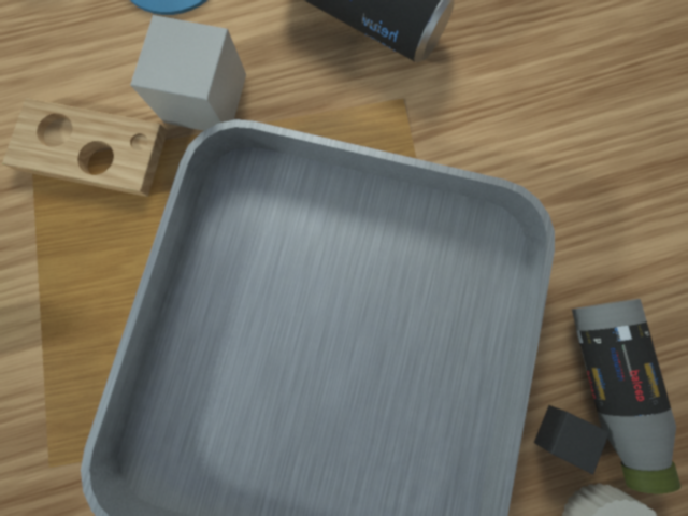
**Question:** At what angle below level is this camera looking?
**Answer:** 80 degrees

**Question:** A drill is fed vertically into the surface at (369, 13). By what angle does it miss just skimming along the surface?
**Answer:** 27 degrees

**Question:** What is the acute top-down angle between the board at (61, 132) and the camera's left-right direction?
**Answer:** 12 degrees

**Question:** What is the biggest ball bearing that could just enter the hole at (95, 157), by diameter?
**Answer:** 2.8 cm

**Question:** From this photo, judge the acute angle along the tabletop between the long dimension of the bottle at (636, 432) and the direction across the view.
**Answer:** 81 degrees

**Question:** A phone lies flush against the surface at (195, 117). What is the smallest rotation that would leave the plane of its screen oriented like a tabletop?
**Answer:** 90 degrees

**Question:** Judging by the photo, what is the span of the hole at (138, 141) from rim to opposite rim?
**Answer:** 1.4 cm

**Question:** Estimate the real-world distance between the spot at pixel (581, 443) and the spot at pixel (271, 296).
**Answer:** 23.1 cm

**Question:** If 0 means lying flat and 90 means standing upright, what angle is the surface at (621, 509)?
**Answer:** 0 degrees

